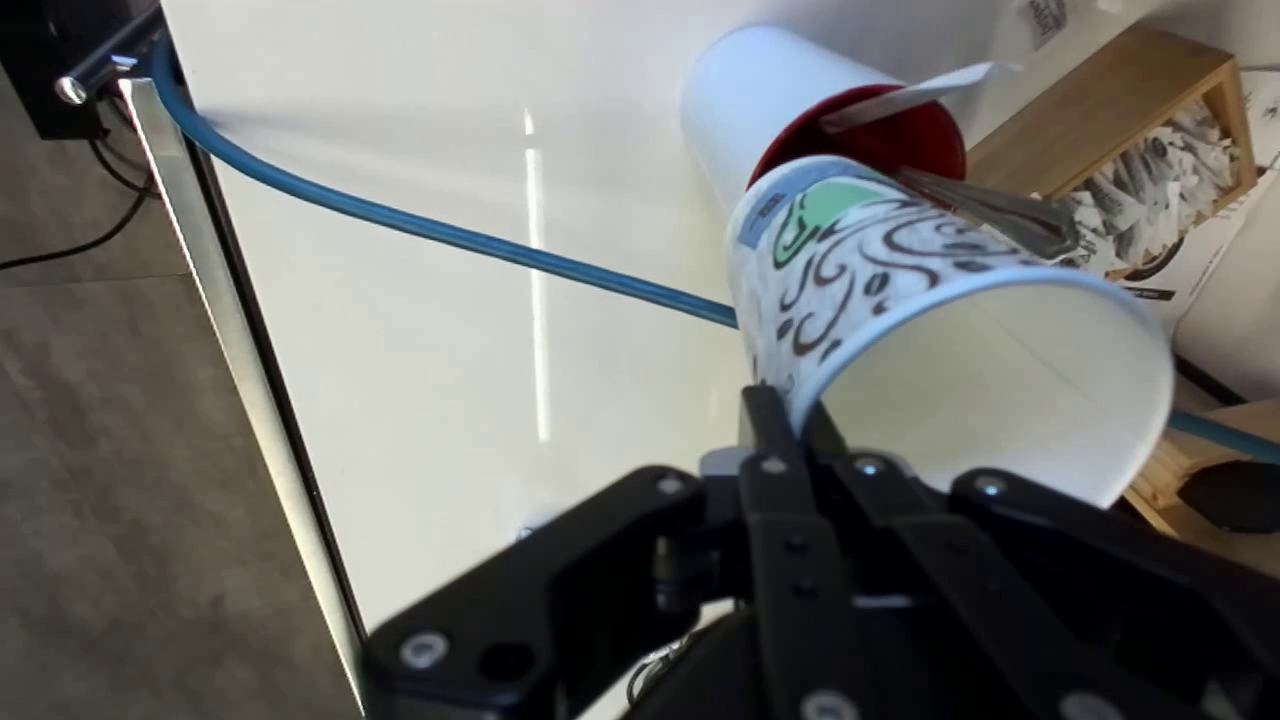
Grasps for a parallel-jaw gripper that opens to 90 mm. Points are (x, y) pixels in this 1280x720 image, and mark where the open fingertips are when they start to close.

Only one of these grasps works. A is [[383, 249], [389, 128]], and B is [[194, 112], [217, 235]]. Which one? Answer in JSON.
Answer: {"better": "A", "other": "off_balance"}

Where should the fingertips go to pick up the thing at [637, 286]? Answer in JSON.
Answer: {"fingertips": [[443, 262], [467, 165]]}

